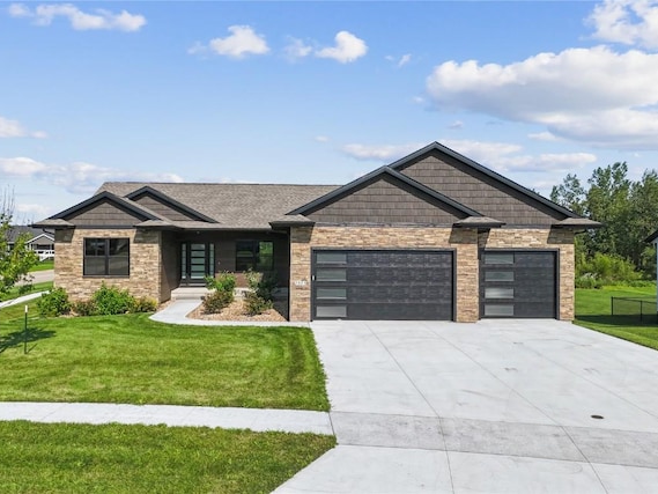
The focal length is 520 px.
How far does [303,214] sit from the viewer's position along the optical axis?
18.2 m

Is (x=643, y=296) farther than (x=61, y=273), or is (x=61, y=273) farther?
(x=643, y=296)

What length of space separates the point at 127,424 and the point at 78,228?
14.9 meters

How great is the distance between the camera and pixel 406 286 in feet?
60.6

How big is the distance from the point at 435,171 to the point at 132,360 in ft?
43.3

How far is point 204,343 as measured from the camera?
14.2m

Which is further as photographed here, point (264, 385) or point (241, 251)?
point (241, 251)

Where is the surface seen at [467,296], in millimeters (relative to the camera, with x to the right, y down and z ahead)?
(4846, 1738, 18454)

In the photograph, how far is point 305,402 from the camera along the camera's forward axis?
9195 mm

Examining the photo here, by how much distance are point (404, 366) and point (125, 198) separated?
16.4 meters

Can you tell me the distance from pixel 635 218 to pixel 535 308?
47.2 metres

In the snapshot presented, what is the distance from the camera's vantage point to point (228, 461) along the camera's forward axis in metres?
6.68

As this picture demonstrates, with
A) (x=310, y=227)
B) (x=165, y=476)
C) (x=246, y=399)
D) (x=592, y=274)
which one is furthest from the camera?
(x=592, y=274)

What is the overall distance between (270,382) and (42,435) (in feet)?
13.9

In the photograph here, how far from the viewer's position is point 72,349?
13152 millimetres

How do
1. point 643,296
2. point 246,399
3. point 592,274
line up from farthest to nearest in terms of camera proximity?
point 592,274 → point 643,296 → point 246,399

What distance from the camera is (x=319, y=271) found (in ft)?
60.0

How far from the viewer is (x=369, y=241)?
18312mm

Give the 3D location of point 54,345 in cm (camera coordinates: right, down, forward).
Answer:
(-725, 260, 1366)

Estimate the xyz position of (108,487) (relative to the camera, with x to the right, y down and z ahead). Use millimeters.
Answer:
(-2513, 2736, 5890)

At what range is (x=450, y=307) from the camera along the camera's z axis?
18.6 meters

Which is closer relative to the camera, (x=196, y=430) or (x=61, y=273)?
(x=196, y=430)

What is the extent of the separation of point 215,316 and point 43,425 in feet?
35.2
